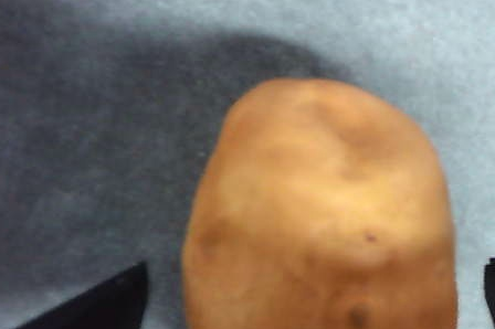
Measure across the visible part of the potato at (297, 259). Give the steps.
Physical size ≈ 5.8 cm
Edge pixels: (181, 259), (454, 259)
Size in the image = 454 - 181 = 273 px
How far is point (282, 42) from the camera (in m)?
0.134
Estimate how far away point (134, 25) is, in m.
0.128
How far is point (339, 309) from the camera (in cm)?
9.2
